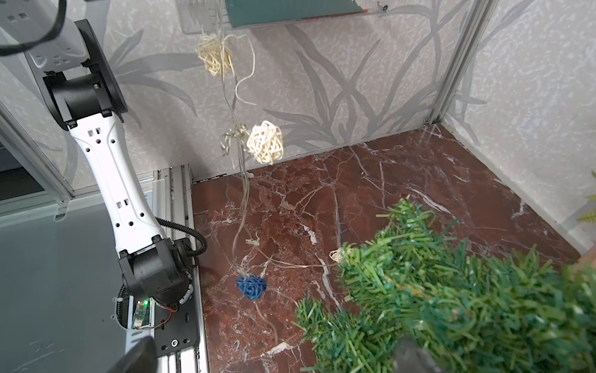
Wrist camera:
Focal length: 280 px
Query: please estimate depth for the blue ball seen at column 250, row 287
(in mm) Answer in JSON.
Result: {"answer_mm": 499}
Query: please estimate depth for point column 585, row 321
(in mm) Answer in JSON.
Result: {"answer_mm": 131}
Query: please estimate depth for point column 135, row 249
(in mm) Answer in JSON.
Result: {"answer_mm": 372}
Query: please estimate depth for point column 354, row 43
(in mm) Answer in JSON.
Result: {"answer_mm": 638}
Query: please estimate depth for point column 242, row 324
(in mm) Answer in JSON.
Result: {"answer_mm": 462}
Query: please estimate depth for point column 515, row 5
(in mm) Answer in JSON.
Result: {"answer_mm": 617}
